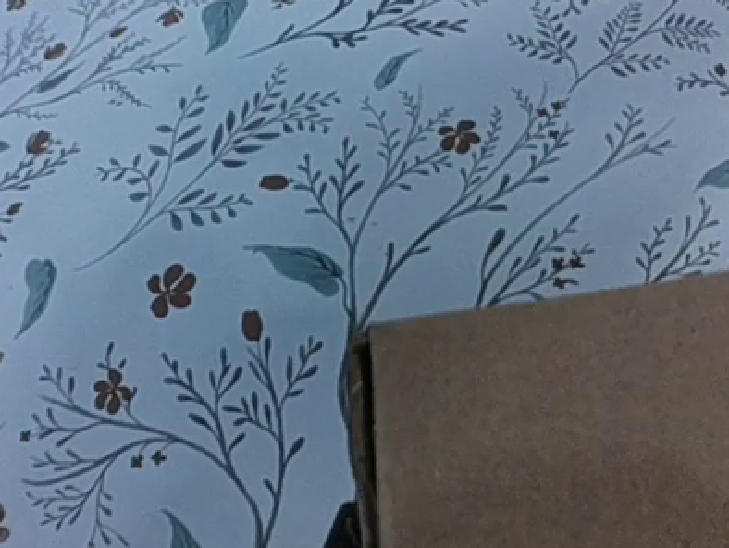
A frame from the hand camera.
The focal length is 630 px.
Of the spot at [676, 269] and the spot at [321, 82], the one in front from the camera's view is the spot at [676, 269].
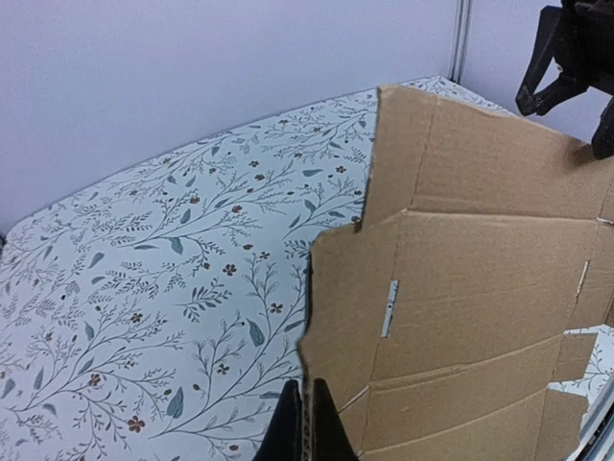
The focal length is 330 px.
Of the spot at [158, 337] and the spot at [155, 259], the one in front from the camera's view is the spot at [158, 337].
